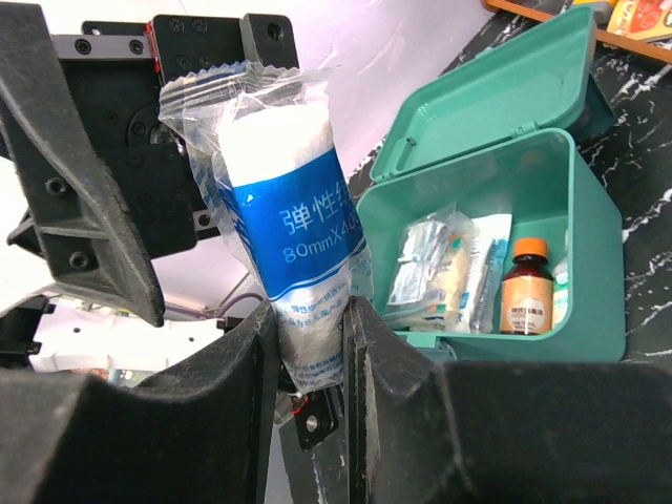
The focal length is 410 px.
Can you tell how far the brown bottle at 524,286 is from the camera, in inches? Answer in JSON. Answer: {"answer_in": 13.8}
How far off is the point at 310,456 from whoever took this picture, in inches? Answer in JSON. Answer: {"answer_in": 21.0}
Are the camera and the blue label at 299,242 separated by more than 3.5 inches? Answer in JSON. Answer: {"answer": true}
